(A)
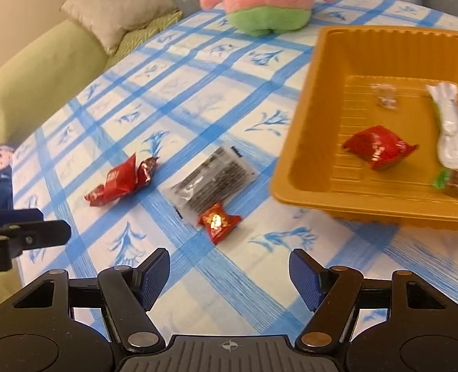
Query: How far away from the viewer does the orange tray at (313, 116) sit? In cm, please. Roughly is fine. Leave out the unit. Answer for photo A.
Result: 25
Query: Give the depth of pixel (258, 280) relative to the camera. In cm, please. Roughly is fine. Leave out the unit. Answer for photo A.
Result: 23
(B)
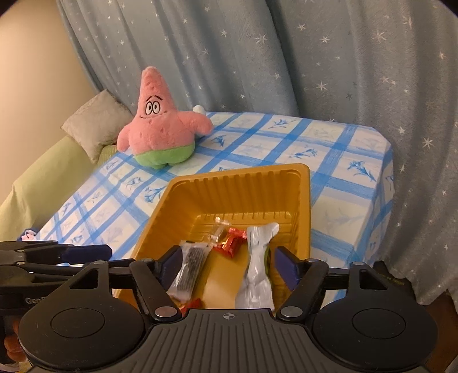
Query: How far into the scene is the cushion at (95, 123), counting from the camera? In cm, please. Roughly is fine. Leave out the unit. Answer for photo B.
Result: 115
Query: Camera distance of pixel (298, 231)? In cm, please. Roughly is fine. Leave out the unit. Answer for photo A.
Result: 25
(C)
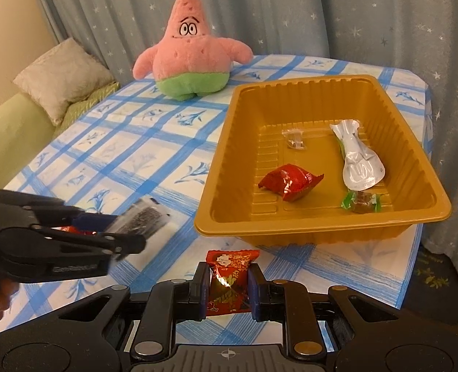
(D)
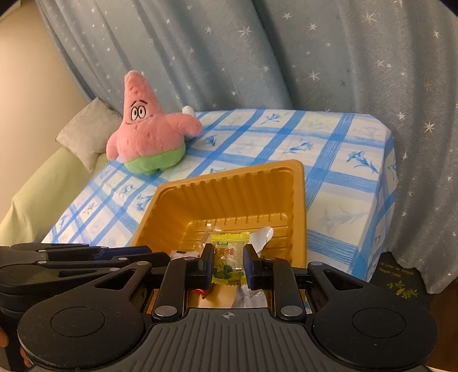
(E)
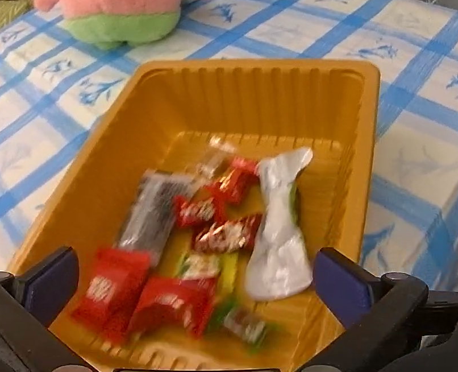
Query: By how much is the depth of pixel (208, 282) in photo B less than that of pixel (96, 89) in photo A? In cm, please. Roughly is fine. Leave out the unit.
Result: 35
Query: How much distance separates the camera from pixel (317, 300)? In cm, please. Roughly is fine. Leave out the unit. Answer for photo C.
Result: 8
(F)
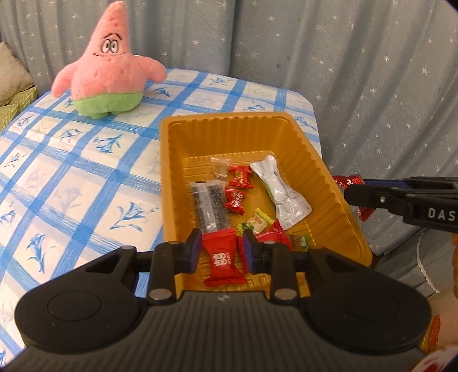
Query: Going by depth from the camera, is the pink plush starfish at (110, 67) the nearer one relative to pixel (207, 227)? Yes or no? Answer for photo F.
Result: No
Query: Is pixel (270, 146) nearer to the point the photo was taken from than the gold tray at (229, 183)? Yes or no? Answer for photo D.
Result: No
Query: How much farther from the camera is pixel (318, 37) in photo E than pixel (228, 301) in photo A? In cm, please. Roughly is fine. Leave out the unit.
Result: 25
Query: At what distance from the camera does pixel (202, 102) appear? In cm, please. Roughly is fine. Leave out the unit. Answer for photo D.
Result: 75
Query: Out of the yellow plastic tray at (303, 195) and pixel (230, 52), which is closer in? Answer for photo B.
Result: yellow plastic tray at (303, 195)
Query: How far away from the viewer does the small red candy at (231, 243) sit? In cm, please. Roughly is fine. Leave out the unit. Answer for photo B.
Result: 28
